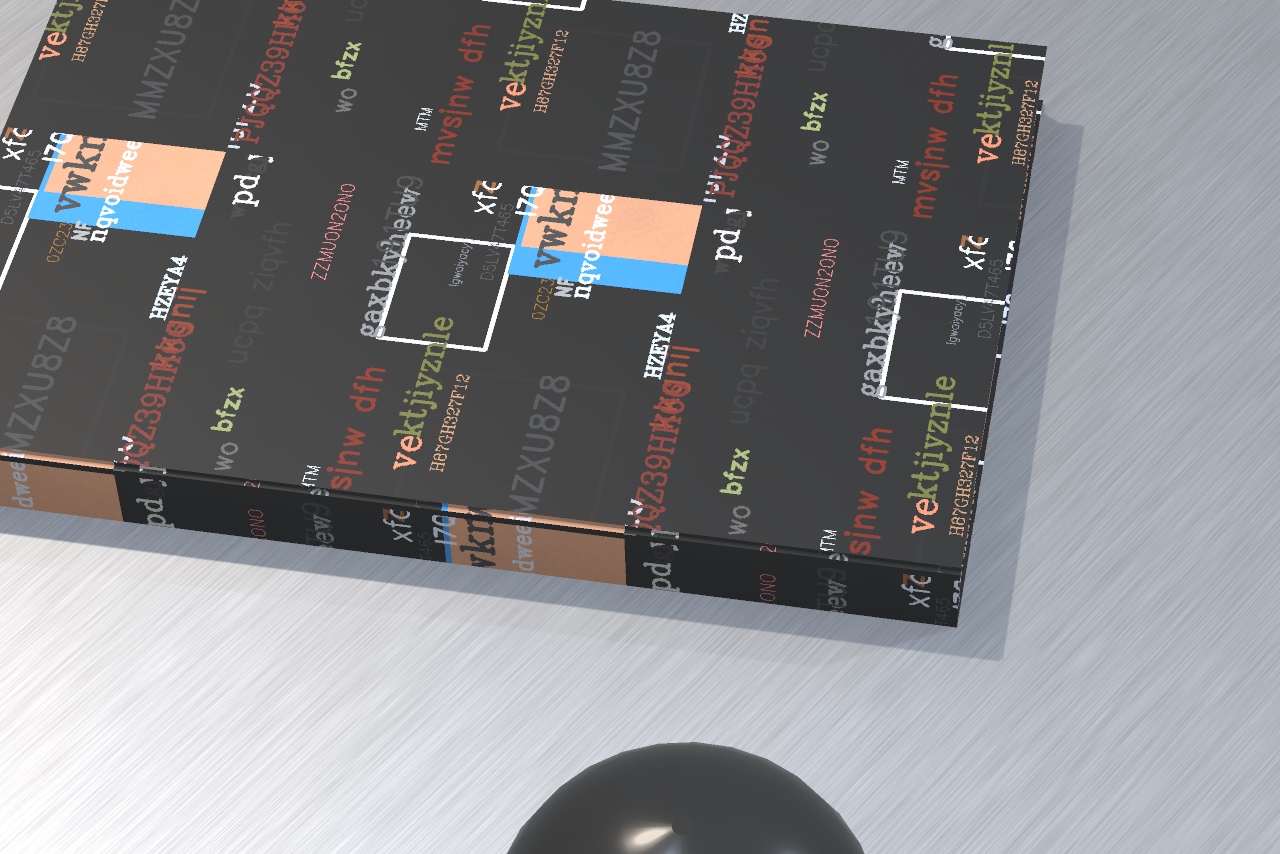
Q: The spot at (x=353, y=479) — depth? A rough figure will do. Say it as you would aloud.
A: Seven hundred twenty-seven millimetres
Q: The spot at (x=269, y=180) — depth? A rough figure will do. Say it as you would aloud.
A: Seven hundred eighty-one millimetres
Q: The spot at (x=542, y=10) — depth? A rough figure will do. Say it as you would aloud.
A: Eight hundred thirteen millimetres
Q: The spot at (x=645, y=103) — depth? A rough figure will do. Say it as you would aloud.
A: Seven hundred ninety-four millimetres
